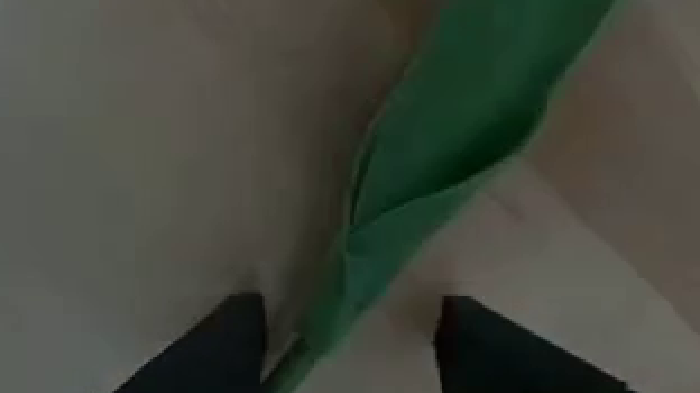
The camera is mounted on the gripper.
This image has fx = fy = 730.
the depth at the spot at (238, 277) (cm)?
~10.0 centimetres
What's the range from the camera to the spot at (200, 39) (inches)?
~3.4 inches
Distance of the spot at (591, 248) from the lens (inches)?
~4.1 inches
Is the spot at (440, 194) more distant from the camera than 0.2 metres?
no
